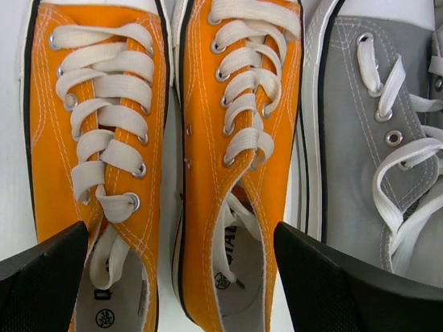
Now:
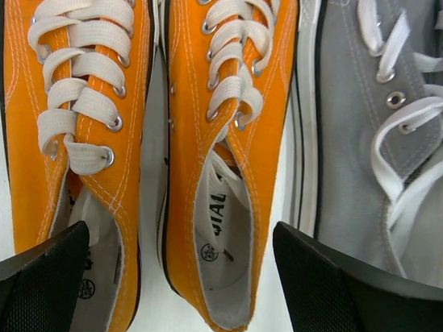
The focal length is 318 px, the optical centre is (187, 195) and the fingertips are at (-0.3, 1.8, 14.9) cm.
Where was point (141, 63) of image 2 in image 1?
[160, 107]
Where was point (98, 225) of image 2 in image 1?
[123, 261]
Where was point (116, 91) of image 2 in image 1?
[140, 140]
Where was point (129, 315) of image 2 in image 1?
out of view
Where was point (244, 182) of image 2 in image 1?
[257, 218]
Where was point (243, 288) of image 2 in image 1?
[256, 317]
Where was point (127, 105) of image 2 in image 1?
[150, 150]
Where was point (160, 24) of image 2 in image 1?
[174, 67]
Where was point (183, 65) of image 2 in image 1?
[199, 110]
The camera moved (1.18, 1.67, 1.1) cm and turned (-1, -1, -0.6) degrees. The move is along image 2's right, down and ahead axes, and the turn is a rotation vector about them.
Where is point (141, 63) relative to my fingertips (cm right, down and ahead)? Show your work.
Match in image 1: (160, 107)
Lens distortion: small
Without the rotation = (160, 107) rotated by (1, 1, 0.6) degrees = (166, 101)
Parallax in y = 101 − 63 = 38 px
Pixels from centre = 101 − 195 = -94 px
Depth = (focal length × move down − pixels from centre × move ahead) ÷ parallax = (318 × 1.67 − (-94) × 1.1) ÷ 38 = (531.06 − (-103.4)) ÷ 38 = 634.46 ÷ 38 = 16.7 cm
Right of the camera = (x − centre x) × depth ÷ focal length = (141 − 187) × 16.7 ÷ 318 = -2.4 cm
Down from the camera = (y − centre y) × depth ÷ focal length = (63 − 195) × 16.7 ÷ 318 = -6.9 cm
Offset = (right, down, depth) − fingertips = (-2.4, -6.9, 16.7) − (-0.3, 1.8, 14.9) = (-2.1, -8.7, 1.8) cm
If I closed now, would that point be between the fingertips? no
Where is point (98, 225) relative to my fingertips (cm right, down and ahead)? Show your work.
Match in image 1: (123, 261)
Lens distortion: small
Without the rotation = (123, 261) rotated by (1, 1, 0.6) degrees = (128, 254)
Parallax in x = 128 − 98 = 30 px
Pixels from centre = 128 − 187 = -59 px
Depth = (focal length × move right − pixels from centre × move ahead) ÷ parallax = (318 × 1.18 − (-59) × 1.1) ÷ 30 = (375.24 − (-64.9)) ÷ 30 = 440.14 ÷ 30 = 14.7 cm
Right of the camera = (x − centre x) × depth ÷ focal length = (98 − 187) × 14.7 ÷ 318 = -4.1 cm
Down from the camera = (y − centre y) × depth ÷ focal length = (225 − 195) × 14.7 ÷ 318 = 1.4 cm
Offset = (right, down, depth) − fingertips = (-4.1, 1.4, 14.7) − (-0.3, 1.8, 14.9) = (-3.8, -0.4, -0.2) cm
If I closed now, would that point be between the fingertips? maybe
